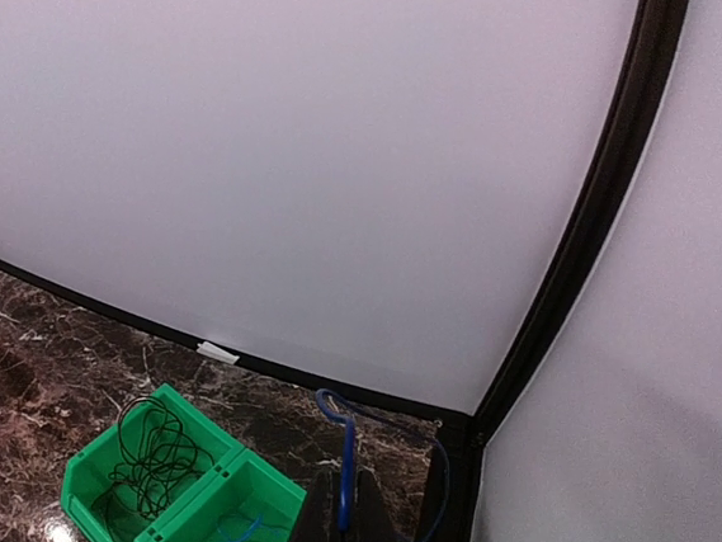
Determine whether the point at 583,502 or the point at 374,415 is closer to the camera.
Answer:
The point at 583,502
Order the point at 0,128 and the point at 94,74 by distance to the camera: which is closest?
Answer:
The point at 94,74
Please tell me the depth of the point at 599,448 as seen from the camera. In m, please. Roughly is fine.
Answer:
0.25 m
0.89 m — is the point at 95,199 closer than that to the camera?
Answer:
Yes
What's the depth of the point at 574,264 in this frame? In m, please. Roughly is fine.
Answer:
0.36 m
